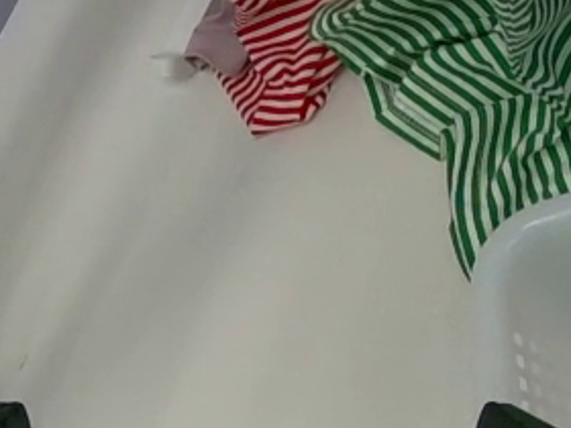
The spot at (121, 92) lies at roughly 72.0 cm from the camera.
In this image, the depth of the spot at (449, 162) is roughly 48.3 cm.
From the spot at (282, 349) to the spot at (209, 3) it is 31.6 cm.
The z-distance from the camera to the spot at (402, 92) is 52.1 cm.
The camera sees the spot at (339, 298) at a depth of 50.9 cm.
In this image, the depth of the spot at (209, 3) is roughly 68.3 cm.
